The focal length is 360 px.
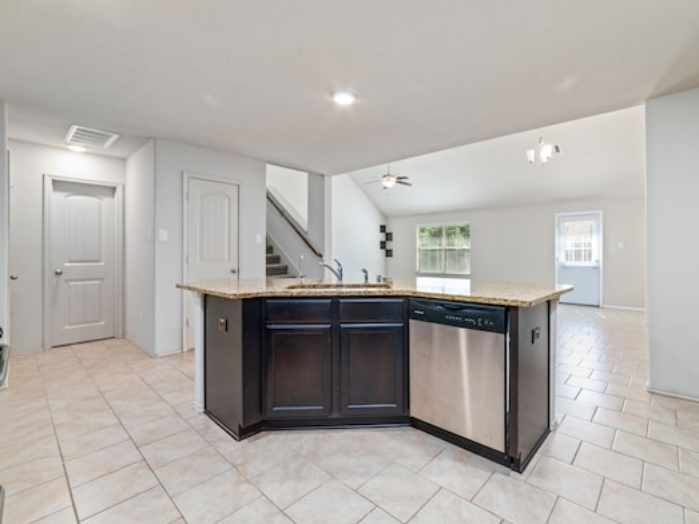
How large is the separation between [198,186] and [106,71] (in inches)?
70.4

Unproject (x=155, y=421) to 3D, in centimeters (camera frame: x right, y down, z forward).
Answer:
(-127, 105, 249)

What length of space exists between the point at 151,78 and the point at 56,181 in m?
2.72

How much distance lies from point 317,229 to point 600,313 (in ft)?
16.9

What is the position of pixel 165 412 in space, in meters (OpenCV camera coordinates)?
(-1.28, 1.05, 2.63)

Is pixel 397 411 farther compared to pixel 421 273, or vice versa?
pixel 421 273

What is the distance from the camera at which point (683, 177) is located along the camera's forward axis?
2.53 m

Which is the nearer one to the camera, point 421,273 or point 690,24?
point 690,24

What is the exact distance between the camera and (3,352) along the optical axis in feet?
4.03

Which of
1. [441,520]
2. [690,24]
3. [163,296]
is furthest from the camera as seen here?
[163,296]

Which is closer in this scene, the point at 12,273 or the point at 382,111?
the point at 382,111

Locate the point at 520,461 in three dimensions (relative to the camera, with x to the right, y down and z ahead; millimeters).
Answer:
(880, 1021, 1809)

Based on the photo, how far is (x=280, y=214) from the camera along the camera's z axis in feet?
23.1

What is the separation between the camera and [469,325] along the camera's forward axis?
6.32ft

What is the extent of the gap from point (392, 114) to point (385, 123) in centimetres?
23

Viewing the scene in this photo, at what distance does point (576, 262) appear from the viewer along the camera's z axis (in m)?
7.12

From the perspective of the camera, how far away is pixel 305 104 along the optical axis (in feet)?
9.62

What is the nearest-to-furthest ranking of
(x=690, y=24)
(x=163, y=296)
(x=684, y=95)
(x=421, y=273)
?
1. (x=690, y=24)
2. (x=684, y=95)
3. (x=163, y=296)
4. (x=421, y=273)

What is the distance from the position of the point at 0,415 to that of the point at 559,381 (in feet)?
13.8

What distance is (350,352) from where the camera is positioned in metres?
2.27

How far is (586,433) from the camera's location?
2.15 m

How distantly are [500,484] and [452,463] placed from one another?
261 millimetres

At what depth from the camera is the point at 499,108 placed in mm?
2883
